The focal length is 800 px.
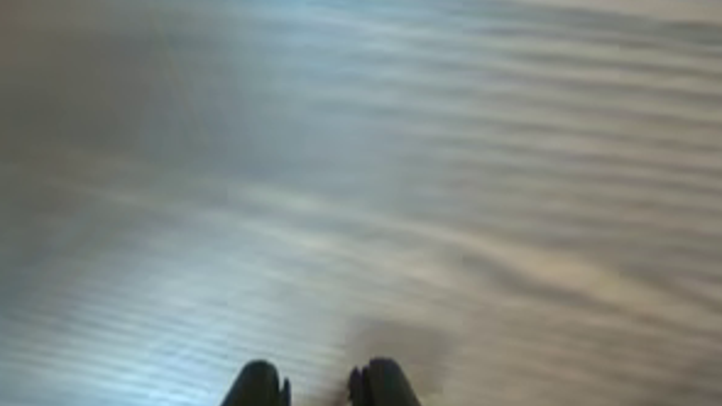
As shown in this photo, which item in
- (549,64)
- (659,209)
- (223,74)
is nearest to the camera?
(223,74)

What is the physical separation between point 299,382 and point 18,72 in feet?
0.406

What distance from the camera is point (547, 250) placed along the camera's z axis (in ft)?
0.831

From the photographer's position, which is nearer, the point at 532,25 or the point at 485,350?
the point at 532,25

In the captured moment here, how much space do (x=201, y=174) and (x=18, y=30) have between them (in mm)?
61

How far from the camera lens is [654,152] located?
0.818 feet

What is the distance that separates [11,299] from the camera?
0.217m

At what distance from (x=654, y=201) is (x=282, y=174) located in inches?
4.67

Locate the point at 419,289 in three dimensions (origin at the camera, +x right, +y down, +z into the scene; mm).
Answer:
(17, 26, 247)

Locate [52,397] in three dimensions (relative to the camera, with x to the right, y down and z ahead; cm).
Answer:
(-9.0, 5.6, 23.2)

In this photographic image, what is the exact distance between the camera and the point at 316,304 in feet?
0.790

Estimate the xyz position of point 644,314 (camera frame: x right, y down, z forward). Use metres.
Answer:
(0.093, 0.036, 0.272)

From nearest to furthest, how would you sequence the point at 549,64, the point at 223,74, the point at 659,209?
1. the point at 223,74
2. the point at 549,64
3. the point at 659,209

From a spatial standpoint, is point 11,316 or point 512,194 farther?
point 512,194

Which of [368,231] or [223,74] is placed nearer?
[223,74]

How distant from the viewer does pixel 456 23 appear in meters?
0.219

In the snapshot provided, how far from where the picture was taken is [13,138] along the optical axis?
20.1cm

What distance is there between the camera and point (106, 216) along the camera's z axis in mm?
215

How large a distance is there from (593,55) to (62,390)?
0.182m

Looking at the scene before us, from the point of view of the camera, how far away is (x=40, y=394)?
0.230 m

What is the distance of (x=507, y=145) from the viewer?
0.236 metres

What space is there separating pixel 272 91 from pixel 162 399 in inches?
3.91

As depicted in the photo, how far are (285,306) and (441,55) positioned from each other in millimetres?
87
